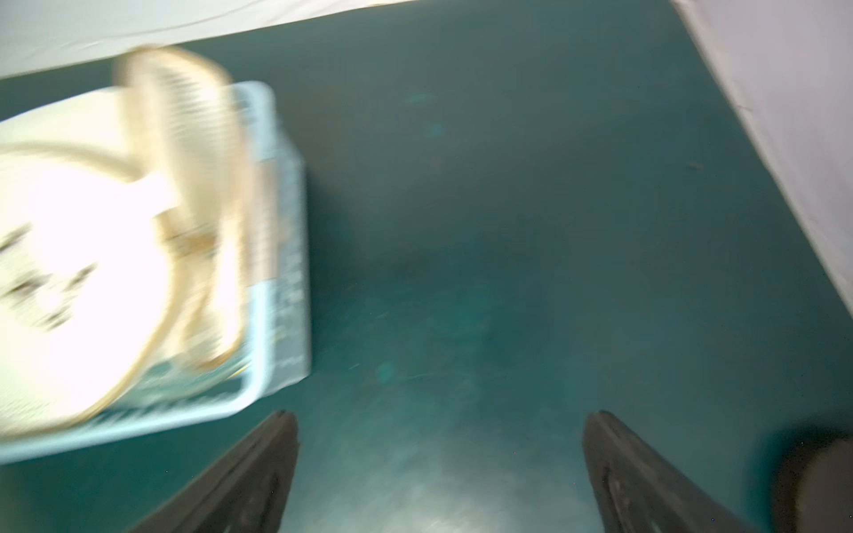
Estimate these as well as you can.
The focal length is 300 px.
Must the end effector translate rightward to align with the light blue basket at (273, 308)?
No.
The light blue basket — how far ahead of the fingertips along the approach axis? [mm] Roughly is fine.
About 98 millimetres along the axis.
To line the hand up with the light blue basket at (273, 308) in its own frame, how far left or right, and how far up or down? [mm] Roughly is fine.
It's 109 millimetres to the left and 26 millimetres down.
